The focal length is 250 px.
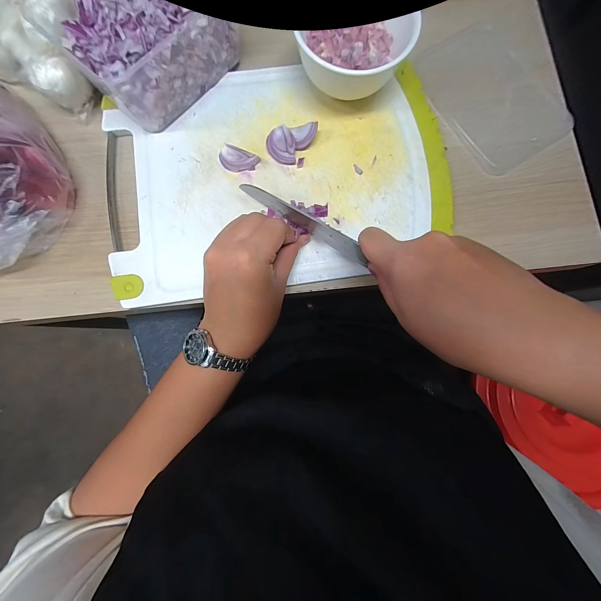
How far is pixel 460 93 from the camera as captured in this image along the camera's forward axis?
0.960ft

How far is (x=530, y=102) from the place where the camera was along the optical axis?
0.969 feet

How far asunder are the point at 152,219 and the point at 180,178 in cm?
5.1

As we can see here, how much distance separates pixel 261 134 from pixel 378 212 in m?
0.153

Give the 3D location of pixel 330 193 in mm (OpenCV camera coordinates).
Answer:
(31, -114, 270)

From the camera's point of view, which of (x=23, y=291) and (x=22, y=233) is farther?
(x=23, y=291)

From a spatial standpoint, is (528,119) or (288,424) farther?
(528,119)

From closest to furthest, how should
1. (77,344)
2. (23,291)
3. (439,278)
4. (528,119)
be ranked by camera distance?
(439,278) < (23,291) < (528,119) < (77,344)

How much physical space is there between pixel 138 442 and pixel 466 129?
0.463 meters

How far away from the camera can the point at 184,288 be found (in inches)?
10.00

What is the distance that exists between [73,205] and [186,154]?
130 mm

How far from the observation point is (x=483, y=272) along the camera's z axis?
0.144 m

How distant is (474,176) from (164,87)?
33.2cm

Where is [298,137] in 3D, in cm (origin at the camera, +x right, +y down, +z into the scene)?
(-0.2, -17.0, 26.5)

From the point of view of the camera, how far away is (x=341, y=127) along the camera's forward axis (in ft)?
0.914

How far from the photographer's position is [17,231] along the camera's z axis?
0.747 feet

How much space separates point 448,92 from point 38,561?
0.570m

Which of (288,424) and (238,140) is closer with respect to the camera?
(288,424)

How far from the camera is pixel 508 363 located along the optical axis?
129 mm

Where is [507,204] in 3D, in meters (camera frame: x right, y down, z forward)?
(0.231, -0.107, 0.283)

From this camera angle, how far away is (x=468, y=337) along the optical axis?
0.139m

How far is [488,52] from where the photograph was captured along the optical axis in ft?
0.976

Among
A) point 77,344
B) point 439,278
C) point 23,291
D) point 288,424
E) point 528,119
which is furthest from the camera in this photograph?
point 77,344
